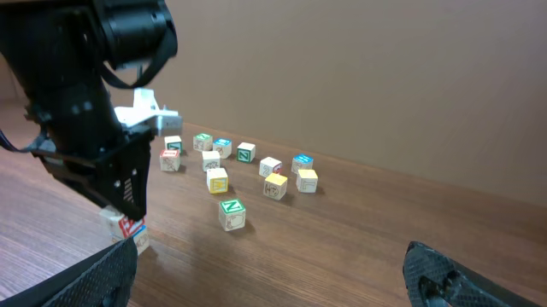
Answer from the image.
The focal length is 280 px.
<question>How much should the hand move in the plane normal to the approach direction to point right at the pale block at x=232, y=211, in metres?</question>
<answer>left by 0.052 metres, down by 0.155 metres</answer>
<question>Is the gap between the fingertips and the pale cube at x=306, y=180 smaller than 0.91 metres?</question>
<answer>yes</answer>
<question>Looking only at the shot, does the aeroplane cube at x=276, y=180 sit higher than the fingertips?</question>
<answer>yes</answer>
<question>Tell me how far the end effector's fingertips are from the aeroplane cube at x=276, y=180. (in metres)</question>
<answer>0.364 metres</answer>
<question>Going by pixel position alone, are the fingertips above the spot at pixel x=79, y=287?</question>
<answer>yes</answer>
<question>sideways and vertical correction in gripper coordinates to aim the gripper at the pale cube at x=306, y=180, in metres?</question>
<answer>right by 0.058 metres, down by 0.170 metres</answer>
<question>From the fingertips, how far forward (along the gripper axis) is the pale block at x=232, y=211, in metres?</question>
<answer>0.233 metres</answer>
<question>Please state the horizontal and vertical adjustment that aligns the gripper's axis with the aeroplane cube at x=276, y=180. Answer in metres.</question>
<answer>right by 0.007 metres, down by 0.161 metres</answer>
